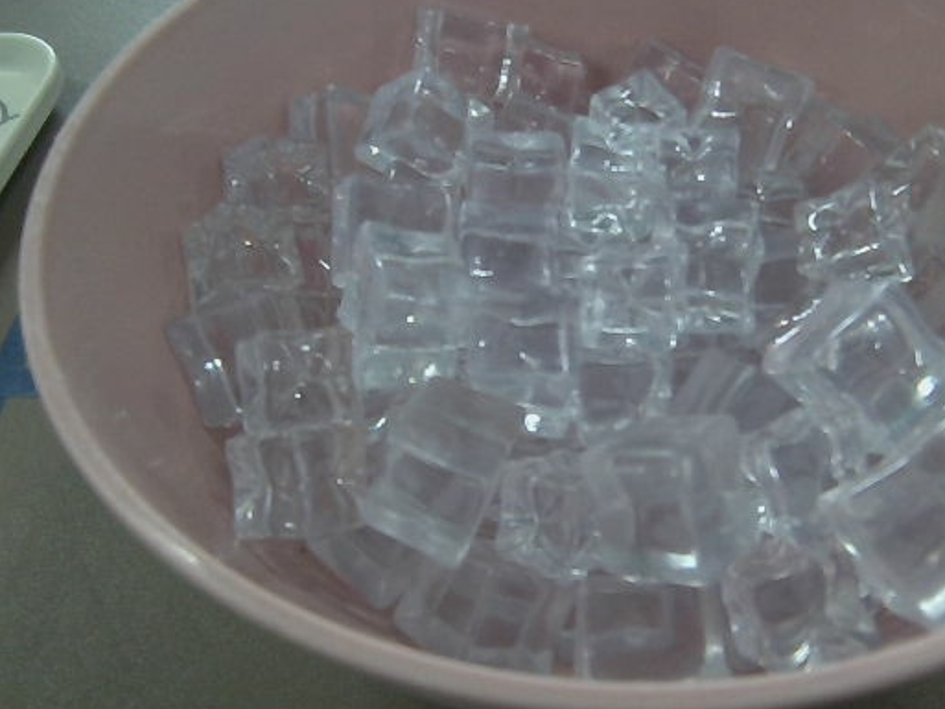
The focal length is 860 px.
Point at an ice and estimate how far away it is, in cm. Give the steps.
Location: (452, 435)
Edge pixels: (406, 541), (469, 392)
Size in pixels = sqrt((469 - 406)^2 + (541 - 392)^2) = 162 px
Actual size: about 2.9 cm
Distance from the camera = focal length * actual size / size in pixels = 860 * 2.9 / 162 = 15.4 cm
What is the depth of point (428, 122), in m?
0.202
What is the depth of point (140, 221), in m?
0.172
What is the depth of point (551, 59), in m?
0.224
